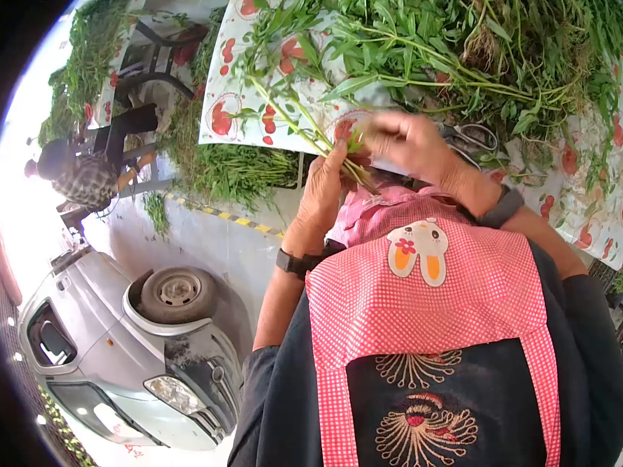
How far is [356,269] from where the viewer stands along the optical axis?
21.2 centimetres

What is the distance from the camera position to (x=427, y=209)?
0.990 ft

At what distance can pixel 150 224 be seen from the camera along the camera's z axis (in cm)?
196.8

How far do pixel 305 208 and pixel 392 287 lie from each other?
158 millimetres

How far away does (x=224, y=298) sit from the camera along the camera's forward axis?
1.78 meters

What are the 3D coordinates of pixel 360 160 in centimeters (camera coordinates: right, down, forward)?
(6.7, -10.4, 32.5)

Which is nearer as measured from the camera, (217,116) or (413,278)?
(413,278)

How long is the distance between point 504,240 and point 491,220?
48mm

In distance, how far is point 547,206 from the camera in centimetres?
30.3

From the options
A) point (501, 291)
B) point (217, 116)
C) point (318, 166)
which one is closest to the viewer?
point (501, 291)

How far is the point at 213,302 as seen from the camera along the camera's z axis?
1.69m

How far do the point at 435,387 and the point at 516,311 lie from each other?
3.44 inches

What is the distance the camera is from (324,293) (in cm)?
21.7

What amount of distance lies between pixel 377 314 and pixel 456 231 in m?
0.13

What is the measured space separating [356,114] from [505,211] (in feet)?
0.97

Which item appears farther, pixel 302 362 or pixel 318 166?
pixel 318 166

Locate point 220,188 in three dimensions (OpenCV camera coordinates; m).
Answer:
(-0.407, -0.196, 0.996)

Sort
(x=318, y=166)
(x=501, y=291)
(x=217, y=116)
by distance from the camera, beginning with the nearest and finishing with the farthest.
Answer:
(x=501, y=291)
(x=318, y=166)
(x=217, y=116)

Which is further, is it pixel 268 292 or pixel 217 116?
pixel 217 116

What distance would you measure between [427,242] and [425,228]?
0.02 m

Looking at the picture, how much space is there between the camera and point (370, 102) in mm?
365

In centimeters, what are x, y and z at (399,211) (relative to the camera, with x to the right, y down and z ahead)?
(12.4, -3.1, 32.1)

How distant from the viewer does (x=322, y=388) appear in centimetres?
14.7
